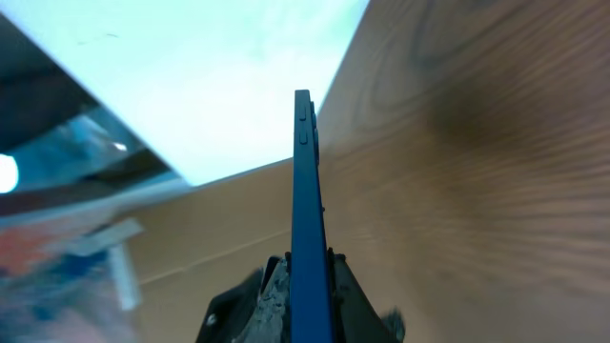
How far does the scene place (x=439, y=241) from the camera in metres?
0.385

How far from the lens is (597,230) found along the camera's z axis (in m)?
0.204

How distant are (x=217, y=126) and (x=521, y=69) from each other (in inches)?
19.58

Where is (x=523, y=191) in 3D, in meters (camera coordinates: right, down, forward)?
(0.179, 0.017, 0.248)

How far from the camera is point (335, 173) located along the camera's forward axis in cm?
70.2

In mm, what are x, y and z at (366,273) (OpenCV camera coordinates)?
(145, 235, 699)

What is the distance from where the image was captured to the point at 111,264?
2.860 ft

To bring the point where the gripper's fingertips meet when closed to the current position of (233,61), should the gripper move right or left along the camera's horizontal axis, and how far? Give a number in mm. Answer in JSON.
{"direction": "left", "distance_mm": 90}

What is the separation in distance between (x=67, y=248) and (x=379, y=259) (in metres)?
0.856

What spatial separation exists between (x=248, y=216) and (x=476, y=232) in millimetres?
738

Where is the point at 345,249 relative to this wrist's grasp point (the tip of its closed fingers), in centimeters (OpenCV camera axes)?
(11.2, 17.0, 70.6)

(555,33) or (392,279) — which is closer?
(555,33)

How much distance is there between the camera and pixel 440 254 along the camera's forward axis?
39.2 centimetres

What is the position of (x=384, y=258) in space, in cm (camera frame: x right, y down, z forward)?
(15.3, 16.5, 57.3)

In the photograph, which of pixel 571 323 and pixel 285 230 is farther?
pixel 285 230

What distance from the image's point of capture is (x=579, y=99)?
0.190 meters

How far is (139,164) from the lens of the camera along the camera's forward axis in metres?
0.844

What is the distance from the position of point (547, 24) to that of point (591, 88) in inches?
1.90

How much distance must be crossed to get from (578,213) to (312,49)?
0.348 meters

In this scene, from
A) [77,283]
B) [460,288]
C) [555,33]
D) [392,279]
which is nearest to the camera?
[555,33]

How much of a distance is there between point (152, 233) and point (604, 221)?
0.966 meters

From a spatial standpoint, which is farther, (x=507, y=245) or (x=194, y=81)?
(x=194, y=81)

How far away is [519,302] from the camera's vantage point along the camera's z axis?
11.36 inches

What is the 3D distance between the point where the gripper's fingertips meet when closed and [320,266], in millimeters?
23

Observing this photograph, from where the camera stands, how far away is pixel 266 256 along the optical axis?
0.946 m

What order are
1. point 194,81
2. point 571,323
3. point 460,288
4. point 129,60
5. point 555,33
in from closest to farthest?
point 555,33 → point 571,323 → point 129,60 → point 460,288 → point 194,81

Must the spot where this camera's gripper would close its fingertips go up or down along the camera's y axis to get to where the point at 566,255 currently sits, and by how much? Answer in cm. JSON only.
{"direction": "down", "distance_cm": 3.0}
